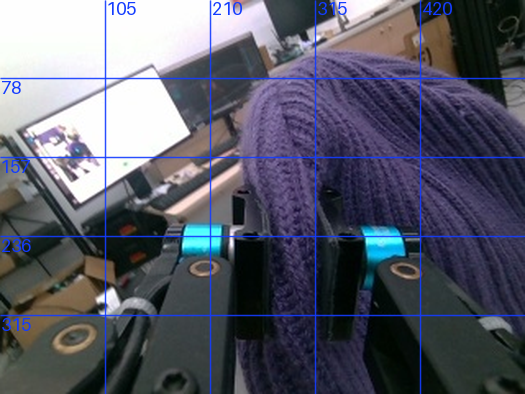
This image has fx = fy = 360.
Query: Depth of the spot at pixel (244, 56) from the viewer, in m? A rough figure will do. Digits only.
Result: 1.8
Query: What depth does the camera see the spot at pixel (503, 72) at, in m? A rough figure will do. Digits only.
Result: 3.1
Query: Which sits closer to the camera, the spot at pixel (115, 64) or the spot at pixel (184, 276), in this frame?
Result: spot at pixel (184, 276)
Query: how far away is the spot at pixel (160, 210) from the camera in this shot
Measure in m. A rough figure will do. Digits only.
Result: 1.4
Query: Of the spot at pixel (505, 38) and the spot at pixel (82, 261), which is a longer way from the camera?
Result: spot at pixel (505, 38)
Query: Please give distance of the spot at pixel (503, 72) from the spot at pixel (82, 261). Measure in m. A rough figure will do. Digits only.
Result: 3.7
